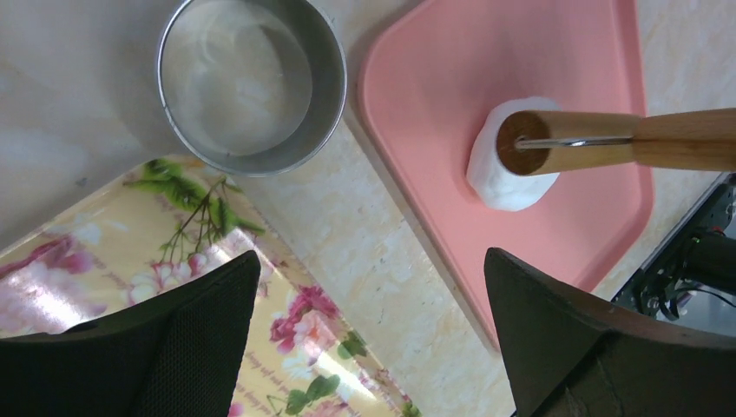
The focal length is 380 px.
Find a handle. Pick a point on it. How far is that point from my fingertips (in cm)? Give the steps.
Where the fingertips would meet: at (374, 257), depth ≈ 14.9 cm
Handle: at (683, 141), depth ≈ 15.0 cm
Ahead = object depth − fingertip depth = 15.0 − 14.9 = 0.1 cm
Right of the fingertips ≈ 12.5 cm
Down from the fingertips ≈ -4.7 cm
Distance = √(ahead² + right² + down²) = √(0.1² + 12.5² + (-4.7)²) = 13.4 cm
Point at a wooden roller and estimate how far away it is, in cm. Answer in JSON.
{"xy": [550, 141], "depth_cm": 15.3}
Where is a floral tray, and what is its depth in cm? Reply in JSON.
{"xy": [169, 221], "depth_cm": 16.5}
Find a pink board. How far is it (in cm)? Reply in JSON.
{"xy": [471, 54], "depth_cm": 22.1}
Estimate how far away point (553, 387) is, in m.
0.09
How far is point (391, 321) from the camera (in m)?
0.26
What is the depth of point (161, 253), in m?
0.17
